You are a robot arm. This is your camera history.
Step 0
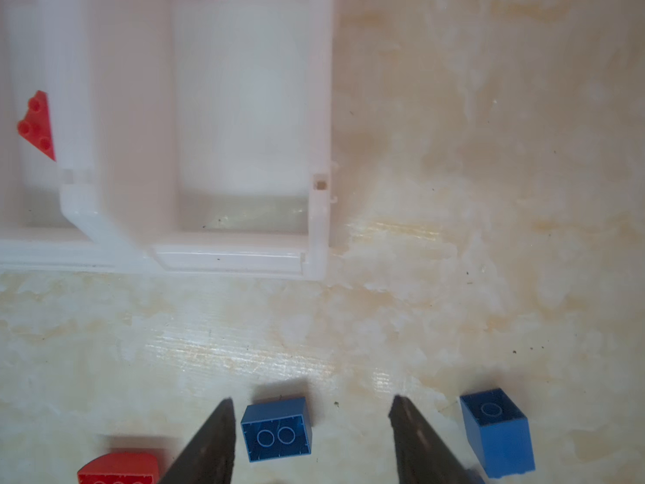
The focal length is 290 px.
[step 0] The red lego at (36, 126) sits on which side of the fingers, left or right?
Left.
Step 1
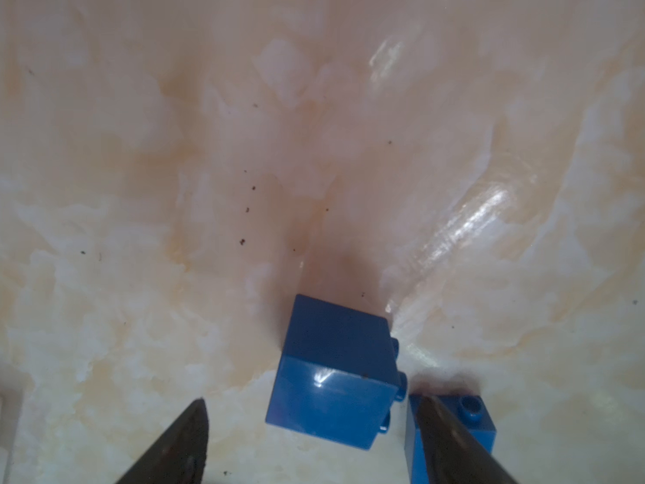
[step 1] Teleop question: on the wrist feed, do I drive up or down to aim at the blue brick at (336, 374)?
Up.
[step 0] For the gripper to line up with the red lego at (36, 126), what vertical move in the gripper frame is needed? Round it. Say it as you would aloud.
Up: seven centimetres.
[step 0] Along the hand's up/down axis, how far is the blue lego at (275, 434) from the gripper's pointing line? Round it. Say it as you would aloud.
Down: thirteen centimetres.
